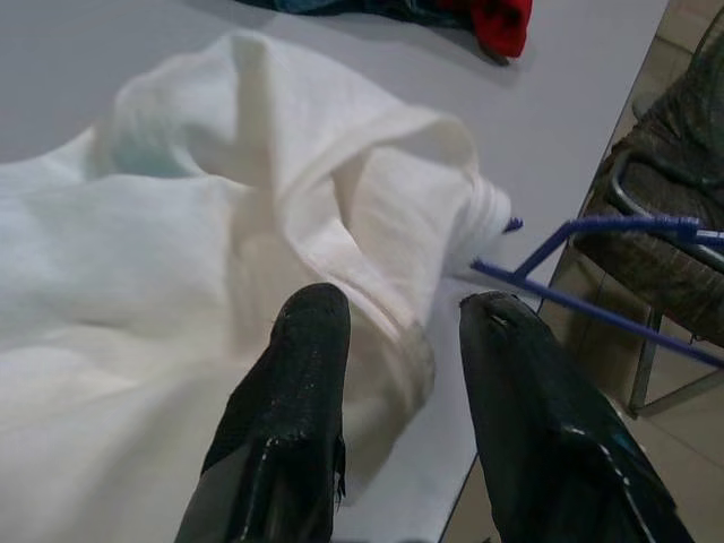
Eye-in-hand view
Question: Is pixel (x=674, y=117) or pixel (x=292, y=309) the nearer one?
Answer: pixel (x=292, y=309)

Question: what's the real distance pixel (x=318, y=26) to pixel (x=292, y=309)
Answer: 343mm

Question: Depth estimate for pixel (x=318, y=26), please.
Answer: 361mm

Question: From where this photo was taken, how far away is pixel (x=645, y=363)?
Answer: 1069mm

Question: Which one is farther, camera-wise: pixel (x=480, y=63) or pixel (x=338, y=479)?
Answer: pixel (x=480, y=63)

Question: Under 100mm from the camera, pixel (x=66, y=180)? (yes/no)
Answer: no

